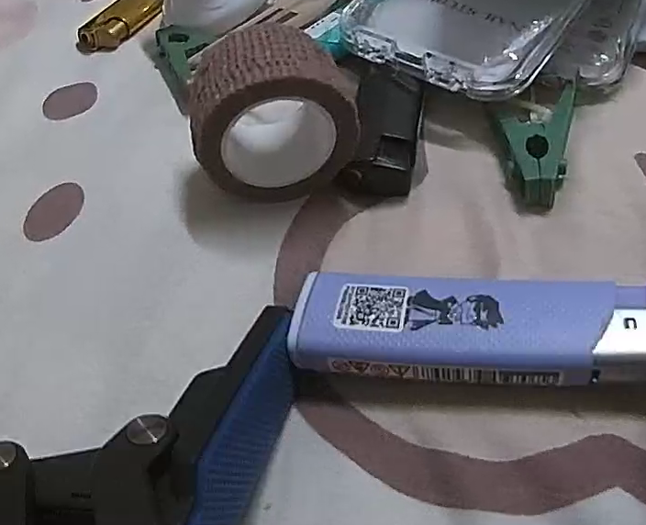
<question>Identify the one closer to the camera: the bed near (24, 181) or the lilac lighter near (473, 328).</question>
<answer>The lilac lighter.</answer>
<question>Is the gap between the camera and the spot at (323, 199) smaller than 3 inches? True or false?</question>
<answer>False.</answer>
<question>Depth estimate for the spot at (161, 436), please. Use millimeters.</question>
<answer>83 millimeters.</answer>
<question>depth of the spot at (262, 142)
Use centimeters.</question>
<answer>14.4 centimeters.</answer>
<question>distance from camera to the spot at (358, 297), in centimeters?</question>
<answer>11.5 centimeters.</answer>
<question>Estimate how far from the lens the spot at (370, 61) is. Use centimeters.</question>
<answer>18.5 centimeters.</answer>
